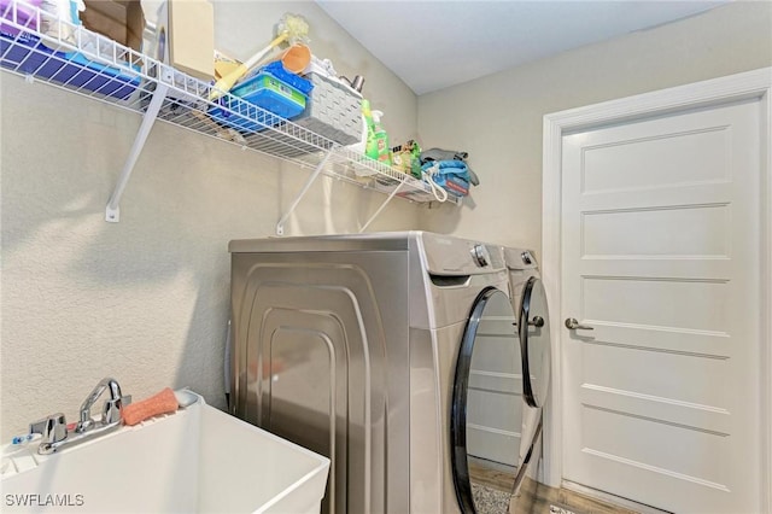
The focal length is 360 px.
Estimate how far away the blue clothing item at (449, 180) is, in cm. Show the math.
Endpoints: (424, 163), (468, 194)
True size: about 34.0 cm
Size in the image = sqrt((468 - 424)^2 + (194 - 163)^2) = 54 px
Depth = focal length * true size / size in the image = 360 * 34.0 / 54 = 226.7 cm
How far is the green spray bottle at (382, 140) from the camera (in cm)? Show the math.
Endpoints: (378, 109), (385, 163)
True size: about 26.7 cm
Size in the image = sqrt((385 - 378)^2 + (163 - 109)^2) = 54 px
Depth = focal length * true size / size in the image = 360 * 26.7 / 54 = 178.0 cm
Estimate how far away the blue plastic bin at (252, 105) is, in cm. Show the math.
Endpoints: (208, 113), (308, 96)
True size: about 30.4 cm
Size in the image = sqrt((308 - 208)^2 + (113 - 96)^2) = 101 px
Depth = focal length * true size / size in the image = 360 * 30.4 / 101 = 108.4 cm
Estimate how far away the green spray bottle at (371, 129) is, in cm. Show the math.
Endpoints: (368, 100), (372, 159)
True size: about 28.2 cm
Size in the image = sqrt((372 - 368)^2 + (159 - 100)^2) = 59 px
Depth = focal length * true size / size in the image = 360 * 28.2 / 59 = 172.1 cm
